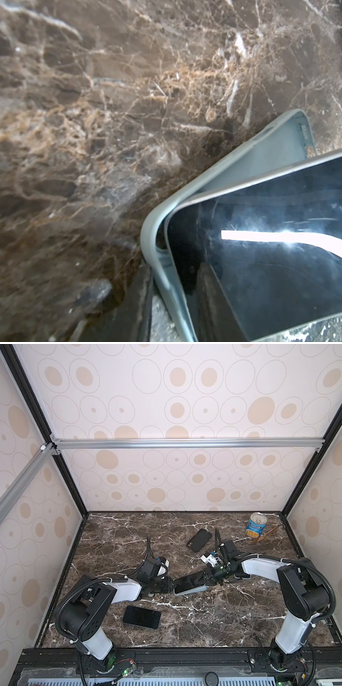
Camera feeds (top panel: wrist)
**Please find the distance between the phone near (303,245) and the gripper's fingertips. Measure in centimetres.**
6.0 centimeters away.

